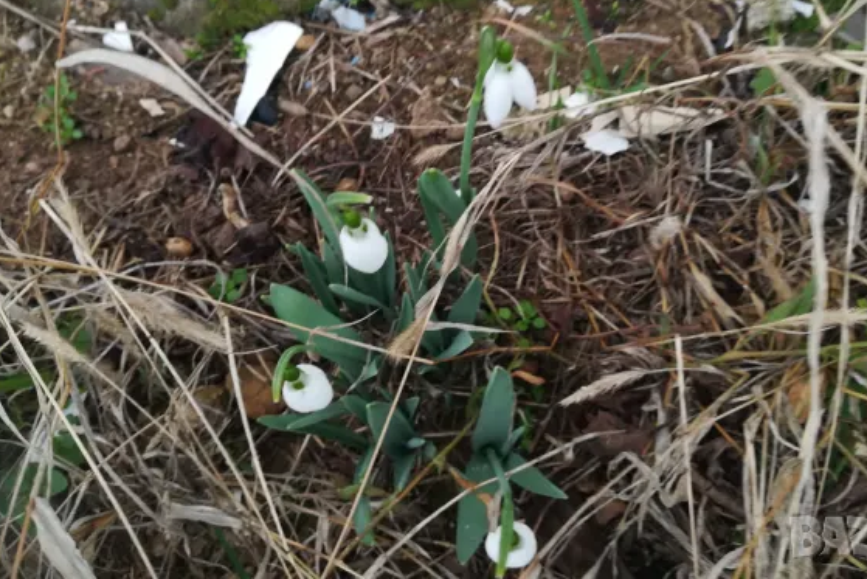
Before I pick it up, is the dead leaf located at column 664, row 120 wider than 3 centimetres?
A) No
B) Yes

A

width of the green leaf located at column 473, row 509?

1.2 centimetres

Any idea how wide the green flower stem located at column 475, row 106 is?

0.3 centimetres

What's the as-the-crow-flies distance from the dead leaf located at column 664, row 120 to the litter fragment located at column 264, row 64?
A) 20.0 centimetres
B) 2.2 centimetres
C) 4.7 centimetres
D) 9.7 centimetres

A

